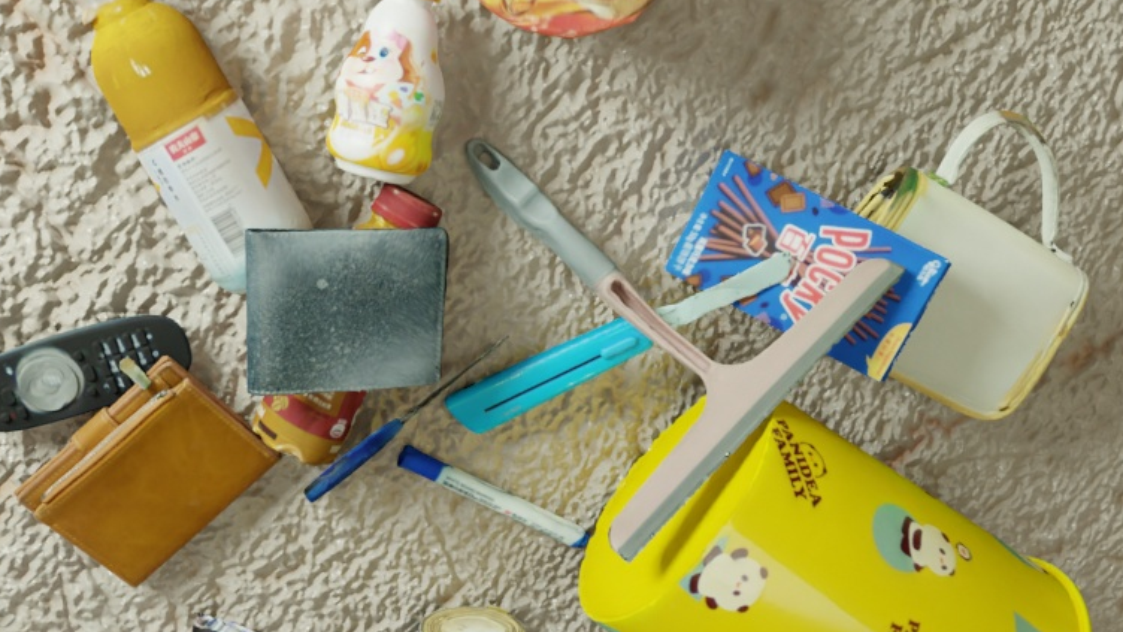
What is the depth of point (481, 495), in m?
0.918
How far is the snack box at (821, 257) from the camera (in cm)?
86.2
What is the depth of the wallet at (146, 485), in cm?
85.0
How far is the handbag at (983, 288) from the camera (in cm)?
90.3
